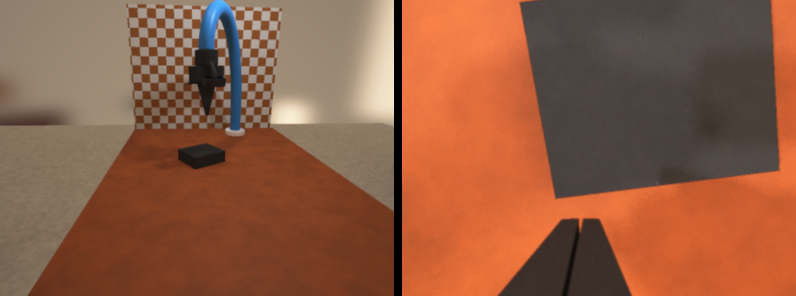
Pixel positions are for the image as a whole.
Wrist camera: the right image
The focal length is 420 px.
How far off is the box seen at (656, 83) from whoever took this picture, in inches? Its depth is about 8 in.
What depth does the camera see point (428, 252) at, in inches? 11 in or so.
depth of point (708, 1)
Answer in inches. 8 in.
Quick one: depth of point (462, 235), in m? It's 0.28 m away.
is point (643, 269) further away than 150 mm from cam Yes.
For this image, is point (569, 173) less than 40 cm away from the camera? Yes.
